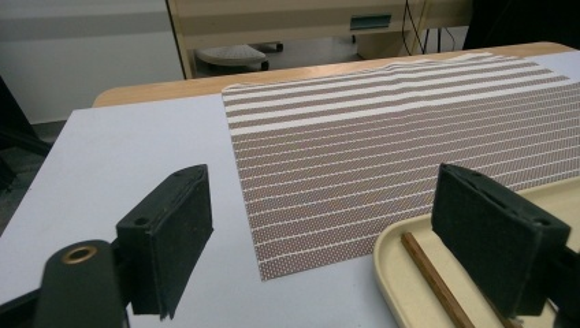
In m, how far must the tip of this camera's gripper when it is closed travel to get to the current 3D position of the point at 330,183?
0.12

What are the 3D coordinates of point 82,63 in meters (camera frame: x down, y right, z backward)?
(-0.399, -0.827, -1.168)

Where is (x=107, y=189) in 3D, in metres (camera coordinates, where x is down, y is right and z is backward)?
(0.020, -0.145, -0.232)

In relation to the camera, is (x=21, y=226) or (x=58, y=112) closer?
(x=21, y=226)

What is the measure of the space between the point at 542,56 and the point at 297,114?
0.41 metres

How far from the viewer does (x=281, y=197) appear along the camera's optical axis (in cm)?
22.5

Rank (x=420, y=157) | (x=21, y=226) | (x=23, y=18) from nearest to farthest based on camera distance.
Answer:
(x=21, y=226)
(x=420, y=157)
(x=23, y=18)

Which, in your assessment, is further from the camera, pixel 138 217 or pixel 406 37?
pixel 406 37

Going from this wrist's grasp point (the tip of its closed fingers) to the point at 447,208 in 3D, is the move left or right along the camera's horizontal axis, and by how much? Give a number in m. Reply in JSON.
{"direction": "right", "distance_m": 0.039}

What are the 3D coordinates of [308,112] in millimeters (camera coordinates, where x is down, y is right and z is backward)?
(-55, 19, -320)

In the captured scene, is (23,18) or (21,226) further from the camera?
(23,18)

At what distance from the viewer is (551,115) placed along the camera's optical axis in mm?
319

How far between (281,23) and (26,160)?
3.870ft

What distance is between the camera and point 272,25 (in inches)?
51.73

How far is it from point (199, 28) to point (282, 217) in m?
1.26

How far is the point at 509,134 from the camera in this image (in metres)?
0.29

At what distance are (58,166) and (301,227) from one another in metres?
0.22

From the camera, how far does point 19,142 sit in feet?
3.33

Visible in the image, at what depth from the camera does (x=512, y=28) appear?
1.22 m

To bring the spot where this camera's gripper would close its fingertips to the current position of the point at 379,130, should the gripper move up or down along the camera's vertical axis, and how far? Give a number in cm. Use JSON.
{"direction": "up", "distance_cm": 4.1}

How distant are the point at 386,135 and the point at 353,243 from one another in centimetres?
13.2

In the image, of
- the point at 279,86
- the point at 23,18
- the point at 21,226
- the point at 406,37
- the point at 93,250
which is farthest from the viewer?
the point at 406,37

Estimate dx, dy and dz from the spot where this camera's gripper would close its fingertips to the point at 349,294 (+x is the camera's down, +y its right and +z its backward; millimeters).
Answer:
(67, 24, -54)

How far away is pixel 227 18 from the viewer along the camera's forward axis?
1246 millimetres

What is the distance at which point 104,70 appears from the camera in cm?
120.6

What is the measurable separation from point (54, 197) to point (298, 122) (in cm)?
21.6

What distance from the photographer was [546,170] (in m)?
0.25
